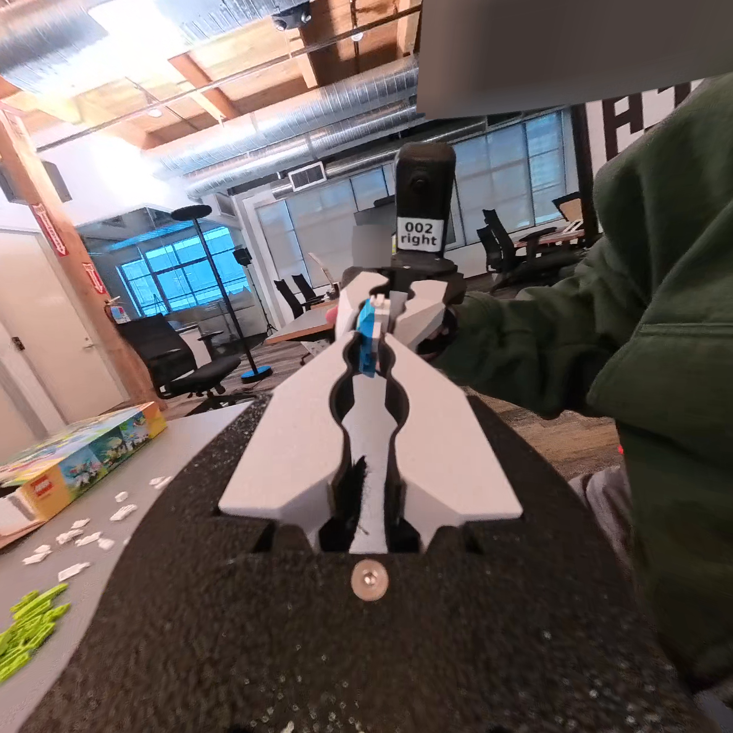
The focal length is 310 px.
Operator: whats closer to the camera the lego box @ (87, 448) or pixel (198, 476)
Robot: Pixel (198, 476)
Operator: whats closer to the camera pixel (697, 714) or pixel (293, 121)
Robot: Pixel (697, 714)
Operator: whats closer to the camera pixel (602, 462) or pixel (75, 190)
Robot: Pixel (602, 462)
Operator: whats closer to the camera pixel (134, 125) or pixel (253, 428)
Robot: Pixel (253, 428)
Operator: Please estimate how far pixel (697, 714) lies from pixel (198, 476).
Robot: About 9.0 centimetres
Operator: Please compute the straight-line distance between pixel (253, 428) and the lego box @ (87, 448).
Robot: About 57.3 centimetres
